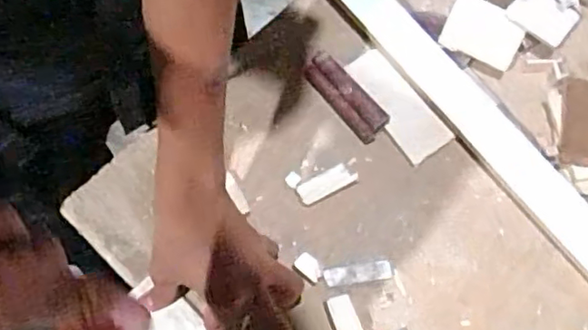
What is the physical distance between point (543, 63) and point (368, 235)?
27.0 centimetres

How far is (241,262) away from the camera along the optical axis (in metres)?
0.492

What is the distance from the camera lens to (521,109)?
2.086ft

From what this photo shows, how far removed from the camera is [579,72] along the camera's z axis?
654mm

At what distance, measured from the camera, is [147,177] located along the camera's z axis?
0.589 m

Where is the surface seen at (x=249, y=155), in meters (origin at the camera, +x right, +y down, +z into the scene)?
(-0.045, -0.009, 0.610)

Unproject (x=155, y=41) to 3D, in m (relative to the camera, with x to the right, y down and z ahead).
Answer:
(-0.095, -0.085, 0.423)

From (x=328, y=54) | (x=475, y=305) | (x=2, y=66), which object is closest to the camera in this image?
(x=2, y=66)

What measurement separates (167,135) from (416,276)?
27.0 cm

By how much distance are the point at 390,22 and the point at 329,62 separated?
0.083 metres

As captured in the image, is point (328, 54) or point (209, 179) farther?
point (328, 54)

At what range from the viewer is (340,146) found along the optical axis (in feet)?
2.004

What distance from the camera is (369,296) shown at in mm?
559

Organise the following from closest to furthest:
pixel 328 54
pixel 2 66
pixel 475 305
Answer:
pixel 2 66, pixel 475 305, pixel 328 54

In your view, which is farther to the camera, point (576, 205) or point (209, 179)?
point (576, 205)

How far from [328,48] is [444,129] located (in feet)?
0.478

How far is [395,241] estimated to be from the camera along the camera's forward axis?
1.914 ft

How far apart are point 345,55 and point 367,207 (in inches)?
6.39

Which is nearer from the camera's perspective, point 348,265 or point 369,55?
point 348,265

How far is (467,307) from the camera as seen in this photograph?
0.562m

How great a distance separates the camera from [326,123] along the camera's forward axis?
0.614 m

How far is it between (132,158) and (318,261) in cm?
20.3

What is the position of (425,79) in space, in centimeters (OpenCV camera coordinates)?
(13.7, -8.9, 63.9)
